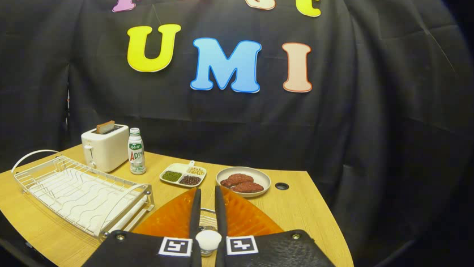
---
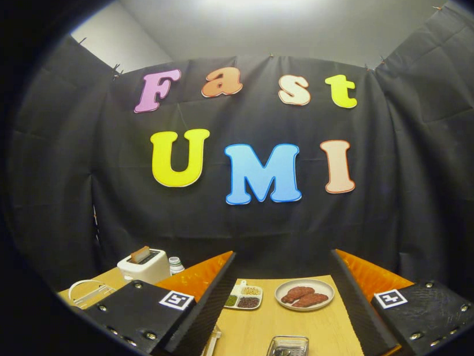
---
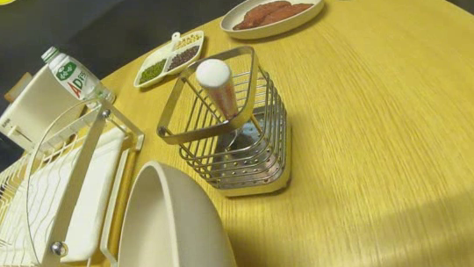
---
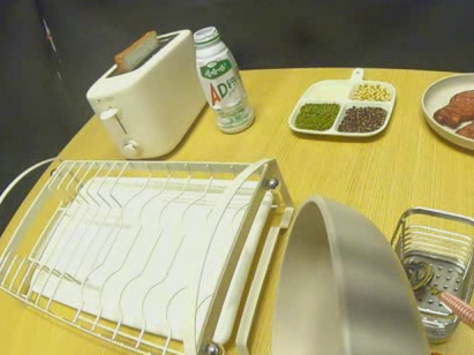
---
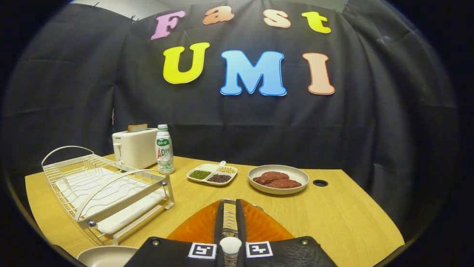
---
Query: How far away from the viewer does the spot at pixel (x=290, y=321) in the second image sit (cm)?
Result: Measured from the camera, the spot at pixel (x=290, y=321) in the second image is 36.5 centimetres away.
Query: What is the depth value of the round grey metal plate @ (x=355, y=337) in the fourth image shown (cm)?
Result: The round grey metal plate @ (x=355, y=337) in the fourth image shown lies at roughly 8.4 centimetres from the camera.
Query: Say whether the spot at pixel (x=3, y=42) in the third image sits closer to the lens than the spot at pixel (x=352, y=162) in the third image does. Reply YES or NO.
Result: NO
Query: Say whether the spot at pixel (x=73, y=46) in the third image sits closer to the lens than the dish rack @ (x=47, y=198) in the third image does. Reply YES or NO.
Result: NO
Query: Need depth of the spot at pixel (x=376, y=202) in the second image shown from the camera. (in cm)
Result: The camera sees the spot at pixel (x=376, y=202) in the second image shown at a depth of 72.1 centimetres.
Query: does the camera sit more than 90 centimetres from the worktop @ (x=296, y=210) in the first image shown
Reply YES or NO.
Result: NO
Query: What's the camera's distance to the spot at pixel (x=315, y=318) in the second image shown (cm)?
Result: The spot at pixel (x=315, y=318) in the second image shown is at a depth of 34.9 centimetres.
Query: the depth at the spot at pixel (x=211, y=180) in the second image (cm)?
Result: Seen from the camera, the spot at pixel (x=211, y=180) in the second image lies at a depth of 81.6 centimetres.
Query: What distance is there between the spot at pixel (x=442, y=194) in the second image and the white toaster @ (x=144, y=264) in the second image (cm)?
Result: Measured in 3D, the distance from the spot at pixel (x=442, y=194) in the second image to the white toaster @ (x=144, y=264) in the second image is 116.2 centimetres.
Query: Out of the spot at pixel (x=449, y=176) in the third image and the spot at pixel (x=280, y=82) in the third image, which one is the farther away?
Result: Between the spot at pixel (x=449, y=176) in the third image and the spot at pixel (x=280, y=82) in the third image, the object deeper in the scene is the spot at pixel (x=280, y=82) in the third image.
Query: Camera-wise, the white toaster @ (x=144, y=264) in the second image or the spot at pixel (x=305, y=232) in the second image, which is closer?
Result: The white toaster @ (x=144, y=264) in the second image and the spot at pixel (x=305, y=232) in the second image differ in depth, and the closer of them is the white toaster @ (x=144, y=264) in the second image.
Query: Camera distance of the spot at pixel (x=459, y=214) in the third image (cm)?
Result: From the lens, the spot at pixel (x=459, y=214) in the third image is about 14.8 centimetres away.
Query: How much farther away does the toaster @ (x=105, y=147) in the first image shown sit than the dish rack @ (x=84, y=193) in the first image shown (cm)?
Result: Behind the dish rack @ (x=84, y=193) in the first image shown, at a greater camera distance, sits the toaster @ (x=105, y=147) in the first image shown, by 13.4 centimetres.
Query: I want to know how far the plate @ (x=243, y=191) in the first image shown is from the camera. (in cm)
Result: The plate @ (x=243, y=191) in the first image shown lies at roughly 57.3 centimetres from the camera.
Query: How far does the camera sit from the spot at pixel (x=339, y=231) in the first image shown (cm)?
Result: In camera coordinates, the spot at pixel (x=339, y=231) in the first image shown has a depth of 37.6 centimetres.
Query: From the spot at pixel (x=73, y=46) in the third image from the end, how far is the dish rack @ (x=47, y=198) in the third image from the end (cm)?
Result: The distance separating the spot at pixel (x=73, y=46) in the third image from the end and the dish rack @ (x=47, y=198) in the third image from the end is roughly 56.0 centimetres.
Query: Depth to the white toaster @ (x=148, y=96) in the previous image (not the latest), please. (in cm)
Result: By my estimate, the white toaster @ (x=148, y=96) in the previous image (not the latest) is 56.0 centimetres from the camera.
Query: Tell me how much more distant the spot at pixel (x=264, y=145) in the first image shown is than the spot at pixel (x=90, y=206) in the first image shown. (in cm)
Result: The extra depth of the spot at pixel (x=264, y=145) in the first image shown over the spot at pixel (x=90, y=206) in the first image shown is 59.1 centimetres.
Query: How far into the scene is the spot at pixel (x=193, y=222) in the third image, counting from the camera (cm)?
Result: Along the camera's viewing axis, the spot at pixel (x=193, y=222) in the third image is 10.4 centimetres out.
